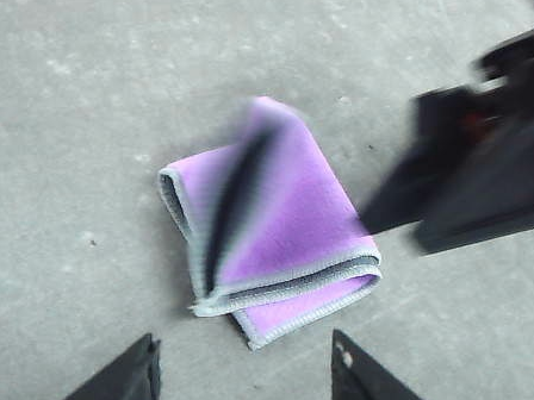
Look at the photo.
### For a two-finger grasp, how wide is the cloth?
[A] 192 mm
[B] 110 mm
B

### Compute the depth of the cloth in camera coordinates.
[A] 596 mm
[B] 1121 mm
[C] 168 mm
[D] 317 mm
D

